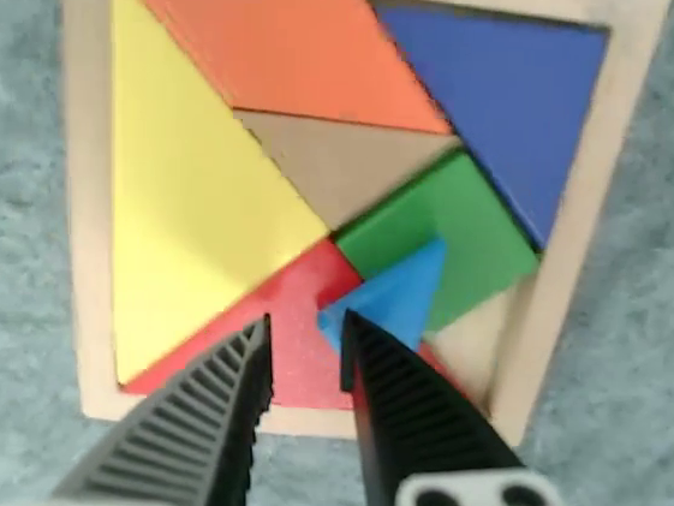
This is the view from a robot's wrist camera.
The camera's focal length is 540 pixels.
Seen from the camera, the point at [596, 186] lies at a depth of 12.4cm.
The scene depth at the point at [616, 210] is 13.7cm.
Comparing the point at [143, 301] with the point at [337, 7], the object at greater depth is the point at [143, 301].
From where the picture was taken, the point at [190, 239] is about 12.5cm away.
The point at [556, 177] lies at roughly 12.2cm from the camera.
In camera coordinates, the point at [263, 201] has a depth of 12.2cm.
